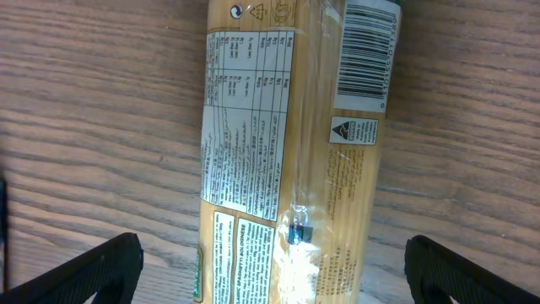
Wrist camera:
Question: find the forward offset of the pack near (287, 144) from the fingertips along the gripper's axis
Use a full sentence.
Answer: Depth-wise, along the approach, the pack near (287, 144) lies in front of the fingers by 1.4 inches.

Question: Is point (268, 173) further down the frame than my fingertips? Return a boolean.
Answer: False.

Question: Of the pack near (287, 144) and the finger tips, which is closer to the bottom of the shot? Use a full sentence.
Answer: The finger tips are nearer the bottom of the shot than the pack near (287, 144).

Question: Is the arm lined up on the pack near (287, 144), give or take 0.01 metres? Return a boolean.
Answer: false

